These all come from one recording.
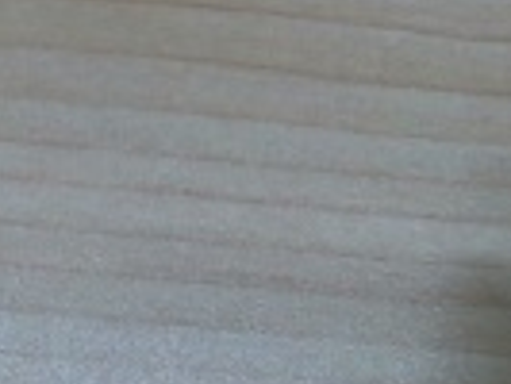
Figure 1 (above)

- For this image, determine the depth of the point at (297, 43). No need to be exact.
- About 0.12 m from the camera.
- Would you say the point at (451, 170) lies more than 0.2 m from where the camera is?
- no
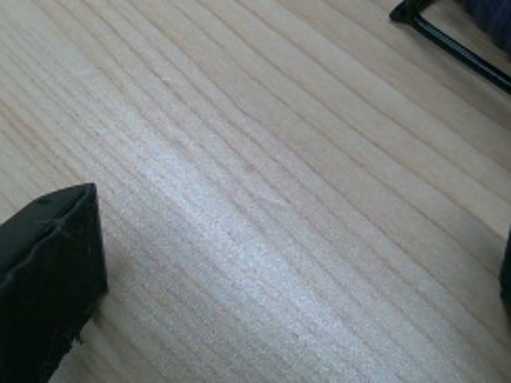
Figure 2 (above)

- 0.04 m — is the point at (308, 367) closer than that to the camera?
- no
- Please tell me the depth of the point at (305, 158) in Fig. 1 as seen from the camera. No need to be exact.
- Roughly 0.11 m.
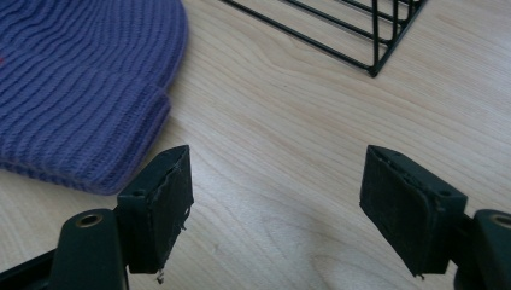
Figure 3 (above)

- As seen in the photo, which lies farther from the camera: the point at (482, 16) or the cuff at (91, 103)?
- That would be the point at (482, 16).
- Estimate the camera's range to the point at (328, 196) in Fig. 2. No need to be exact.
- 0.11 m, roughly.
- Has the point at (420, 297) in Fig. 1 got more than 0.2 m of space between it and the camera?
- no
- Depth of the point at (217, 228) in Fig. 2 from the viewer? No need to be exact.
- Roughly 0.11 m from the viewpoint.
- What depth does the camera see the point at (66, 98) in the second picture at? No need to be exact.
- The depth is 0.12 m.
